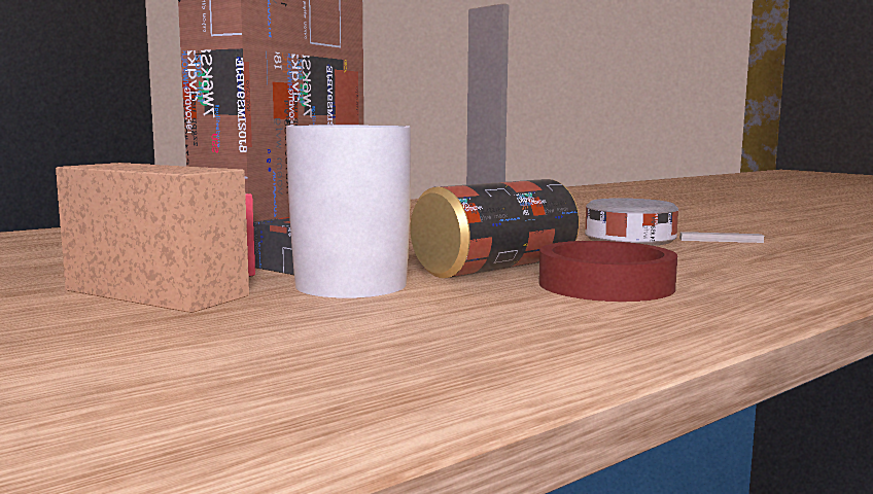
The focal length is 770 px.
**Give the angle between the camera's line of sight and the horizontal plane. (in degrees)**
10

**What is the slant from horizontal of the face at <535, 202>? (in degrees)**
53

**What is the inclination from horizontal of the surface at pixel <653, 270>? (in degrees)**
90

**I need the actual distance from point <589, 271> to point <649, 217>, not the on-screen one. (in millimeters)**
220

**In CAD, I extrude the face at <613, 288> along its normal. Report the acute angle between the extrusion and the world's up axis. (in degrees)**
90

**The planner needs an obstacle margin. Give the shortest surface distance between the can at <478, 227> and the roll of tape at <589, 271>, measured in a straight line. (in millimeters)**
12

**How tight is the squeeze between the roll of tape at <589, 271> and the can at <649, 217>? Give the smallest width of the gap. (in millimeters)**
123

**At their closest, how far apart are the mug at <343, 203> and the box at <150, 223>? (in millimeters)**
30

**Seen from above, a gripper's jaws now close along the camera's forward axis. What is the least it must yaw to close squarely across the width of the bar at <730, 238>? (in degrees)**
8

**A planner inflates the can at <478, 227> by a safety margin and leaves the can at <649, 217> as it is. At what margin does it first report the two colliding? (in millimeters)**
94

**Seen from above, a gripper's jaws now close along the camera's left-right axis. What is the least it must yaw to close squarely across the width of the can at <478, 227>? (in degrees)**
51

